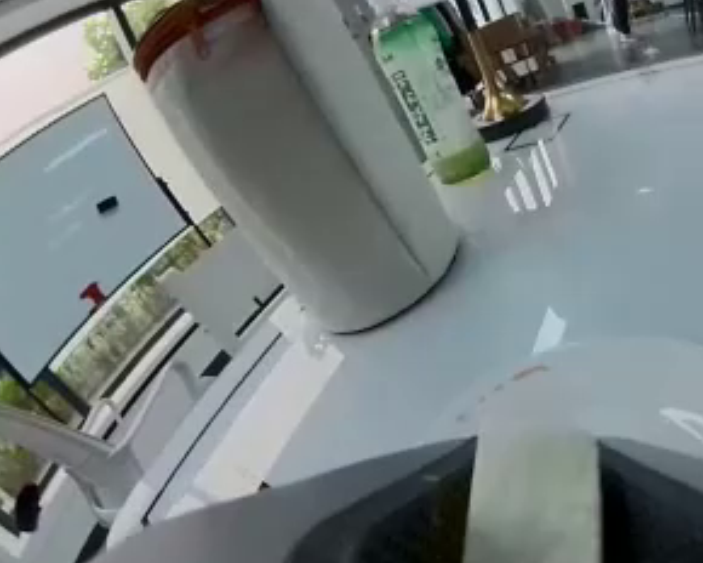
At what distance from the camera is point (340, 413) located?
20.4cm

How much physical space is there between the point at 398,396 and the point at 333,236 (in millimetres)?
94

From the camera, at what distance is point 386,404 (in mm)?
186

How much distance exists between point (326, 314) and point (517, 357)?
13.4 cm

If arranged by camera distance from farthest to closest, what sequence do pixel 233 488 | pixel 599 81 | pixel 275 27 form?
pixel 599 81
pixel 233 488
pixel 275 27

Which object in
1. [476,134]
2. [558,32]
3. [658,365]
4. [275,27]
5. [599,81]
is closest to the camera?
[658,365]

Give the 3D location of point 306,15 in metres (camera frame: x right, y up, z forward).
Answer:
(-0.035, 0.138, 0.180)

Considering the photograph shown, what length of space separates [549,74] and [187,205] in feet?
12.432

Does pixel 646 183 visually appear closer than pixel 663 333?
No

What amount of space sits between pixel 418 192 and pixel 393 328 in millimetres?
88

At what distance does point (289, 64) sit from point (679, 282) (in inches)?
8.56

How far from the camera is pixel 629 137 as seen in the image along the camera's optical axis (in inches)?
9.80

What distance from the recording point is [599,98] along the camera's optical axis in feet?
1.238

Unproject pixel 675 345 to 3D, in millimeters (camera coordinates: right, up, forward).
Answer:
(108, -25, 91)

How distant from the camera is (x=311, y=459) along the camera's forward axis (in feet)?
0.624

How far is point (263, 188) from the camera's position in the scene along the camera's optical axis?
0.669ft

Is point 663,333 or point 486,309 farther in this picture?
point 486,309

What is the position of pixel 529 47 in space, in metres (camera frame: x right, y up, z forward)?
(1.628, 2.478, 3.057)

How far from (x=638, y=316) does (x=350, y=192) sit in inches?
6.34

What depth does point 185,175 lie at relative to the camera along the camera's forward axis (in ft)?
9.447

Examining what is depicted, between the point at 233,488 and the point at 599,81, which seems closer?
the point at 233,488

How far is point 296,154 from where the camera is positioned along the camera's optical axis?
0.195m

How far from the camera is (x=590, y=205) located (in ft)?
0.675
